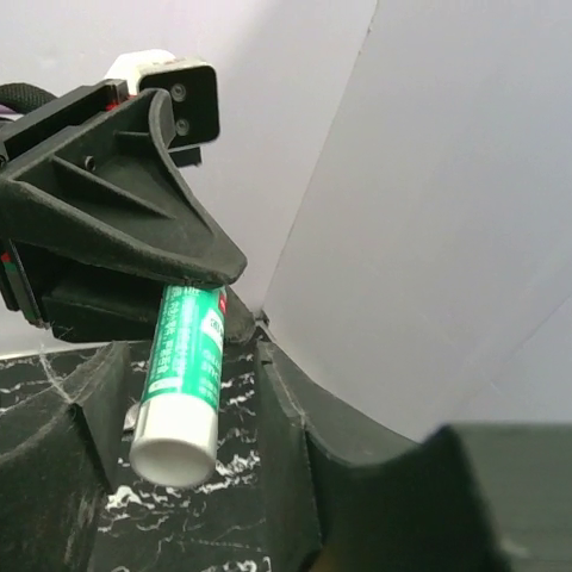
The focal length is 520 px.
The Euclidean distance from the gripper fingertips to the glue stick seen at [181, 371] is 2.4 cm.
